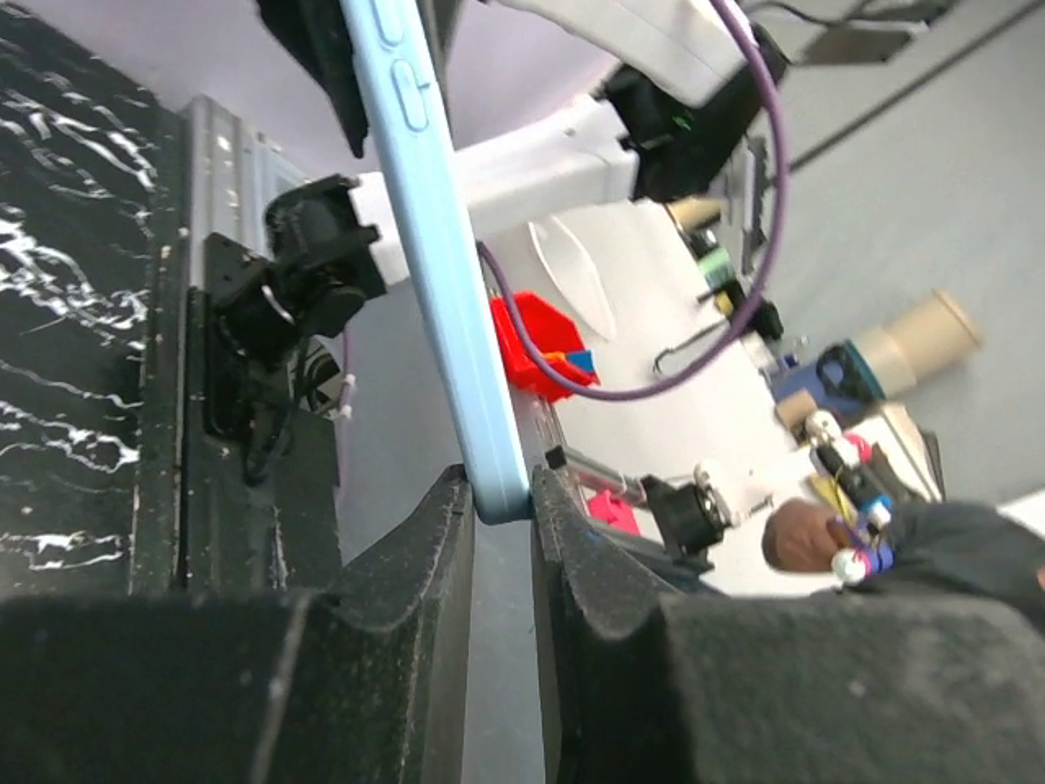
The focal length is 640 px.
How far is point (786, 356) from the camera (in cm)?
231.1
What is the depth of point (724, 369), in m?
2.252
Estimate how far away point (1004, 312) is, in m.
2.110
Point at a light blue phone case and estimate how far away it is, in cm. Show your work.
Pixel: (394, 61)
Endpoints: (409, 265), (473, 248)
Apparent size = √((473 − 409)² + (265 − 248)²) = 66 px
True size ≈ 1.1 cm
Depth = focal length × true size / apparent size = 640 × 1.1 / 66 = 10.7 cm
